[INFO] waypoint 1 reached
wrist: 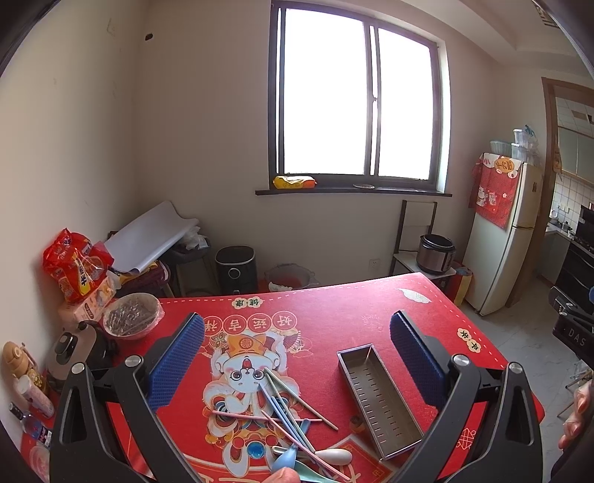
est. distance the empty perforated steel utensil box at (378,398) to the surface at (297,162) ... 135 cm.
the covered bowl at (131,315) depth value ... 51 cm.
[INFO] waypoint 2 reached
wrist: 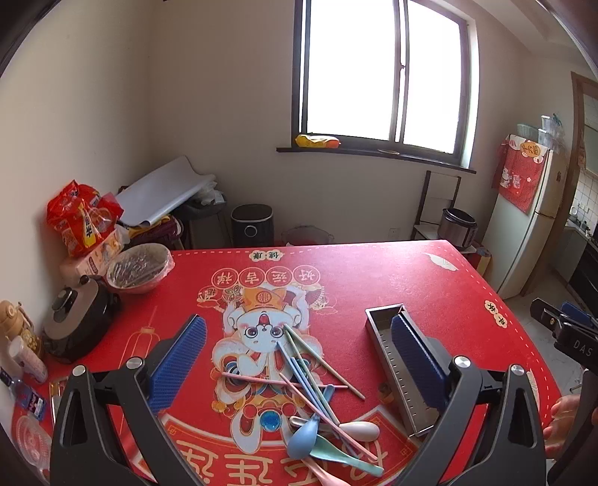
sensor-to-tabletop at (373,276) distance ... 61 cm.
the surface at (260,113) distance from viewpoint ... 109 cm.
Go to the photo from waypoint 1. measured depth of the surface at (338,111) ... 131 cm.
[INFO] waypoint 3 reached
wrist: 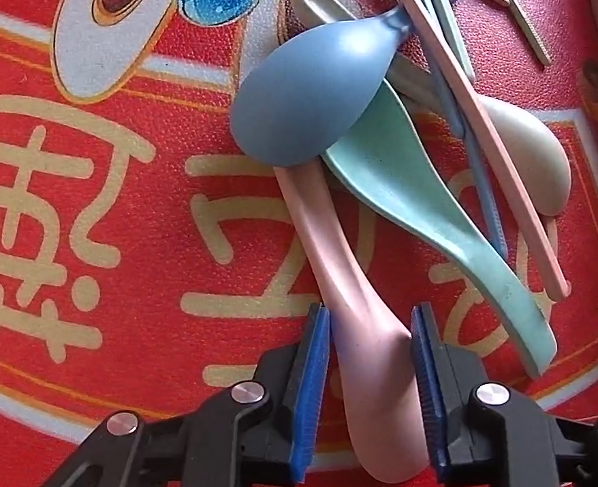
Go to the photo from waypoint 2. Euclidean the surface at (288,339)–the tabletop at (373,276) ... 30 cm.
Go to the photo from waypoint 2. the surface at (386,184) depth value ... 138 cm.
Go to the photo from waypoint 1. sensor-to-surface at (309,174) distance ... 145 cm.
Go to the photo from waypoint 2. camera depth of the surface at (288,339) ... 44 cm.
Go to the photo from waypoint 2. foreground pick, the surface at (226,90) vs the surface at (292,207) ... The surface at (226,90).
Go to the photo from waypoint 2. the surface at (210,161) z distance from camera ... 119 cm.
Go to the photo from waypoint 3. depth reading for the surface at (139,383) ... 12 cm.
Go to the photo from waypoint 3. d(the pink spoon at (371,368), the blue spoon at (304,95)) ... 8 cm.
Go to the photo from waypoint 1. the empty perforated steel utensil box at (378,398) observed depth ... 40 cm.
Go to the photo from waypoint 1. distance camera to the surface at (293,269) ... 148 cm.
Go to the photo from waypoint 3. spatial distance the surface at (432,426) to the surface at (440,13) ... 16 cm.
